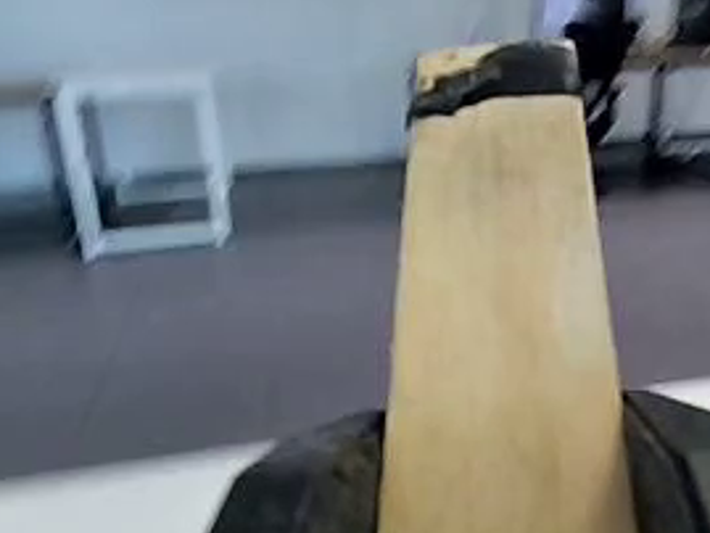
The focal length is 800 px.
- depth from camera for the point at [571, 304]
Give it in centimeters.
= 10.0
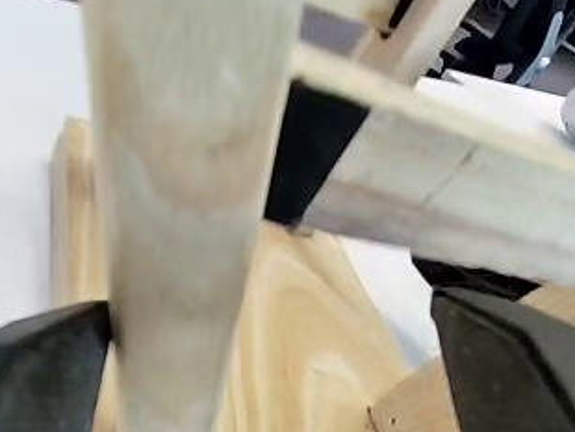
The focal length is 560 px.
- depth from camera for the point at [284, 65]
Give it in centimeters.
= 6.5
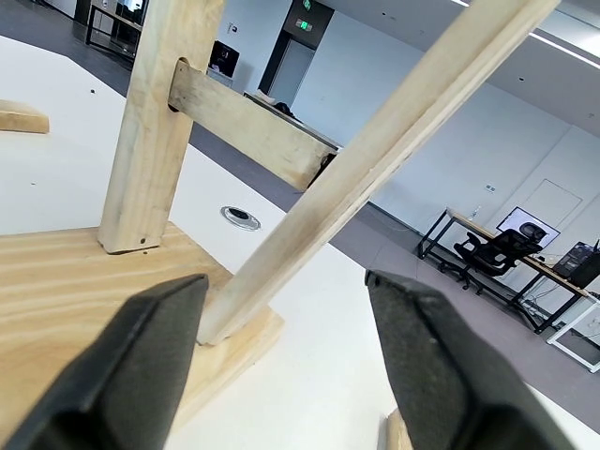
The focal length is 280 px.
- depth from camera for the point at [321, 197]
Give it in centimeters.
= 13.2
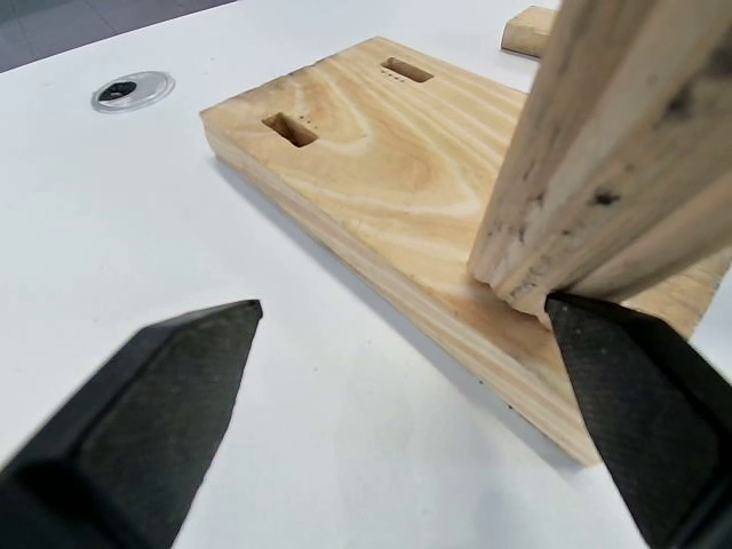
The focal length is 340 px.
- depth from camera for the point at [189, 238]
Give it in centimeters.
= 18.6
